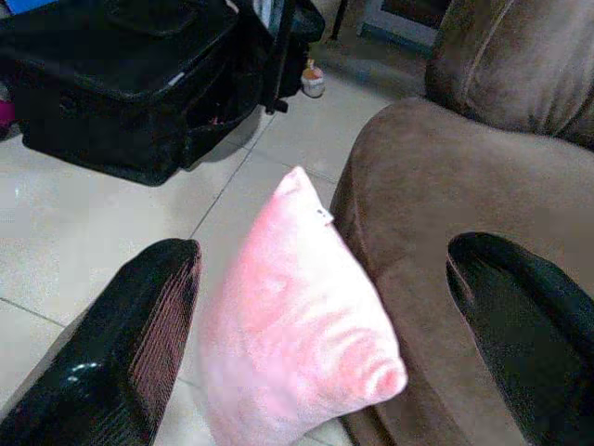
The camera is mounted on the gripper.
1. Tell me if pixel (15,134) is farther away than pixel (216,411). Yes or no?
yes
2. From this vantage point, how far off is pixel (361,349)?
Approximately 32.5 centimetres.
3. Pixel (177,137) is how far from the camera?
Looks like 81.3 centimetres.
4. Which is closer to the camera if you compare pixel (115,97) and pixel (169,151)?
The closer one is pixel (115,97).
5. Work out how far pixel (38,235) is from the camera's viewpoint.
Looks like 74.2 centimetres.
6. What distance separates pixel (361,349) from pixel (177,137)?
I get 65.0 centimetres.
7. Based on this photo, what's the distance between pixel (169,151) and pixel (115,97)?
Roughly 17.8 centimetres in a straight line.
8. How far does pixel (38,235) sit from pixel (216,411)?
I'd say 54.1 centimetres.
